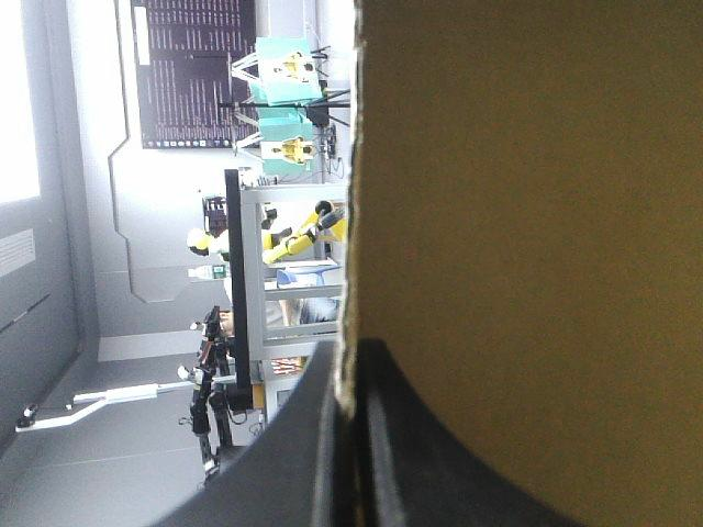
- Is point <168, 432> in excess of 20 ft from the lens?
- No
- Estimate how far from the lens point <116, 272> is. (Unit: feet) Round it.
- Point <116, 272> has a depth from the camera of 15 ft.
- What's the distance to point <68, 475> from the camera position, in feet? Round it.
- The distance from the camera to point <68, 475> is 11 ft.
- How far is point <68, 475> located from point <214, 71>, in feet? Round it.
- Taking depth into account, point <68, 475> and point <214, 71> are 10 ft apart.
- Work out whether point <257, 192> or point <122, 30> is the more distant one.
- When point <257, 192> and point <122, 30> are compared by camera distance, the farther is point <122, 30>.
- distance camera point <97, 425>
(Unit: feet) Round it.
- In this image, the depth of point <97, 425> is roughly 12 ft.
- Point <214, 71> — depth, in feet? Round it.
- The distance between the camera and point <214, 71> comes out to 14 ft.
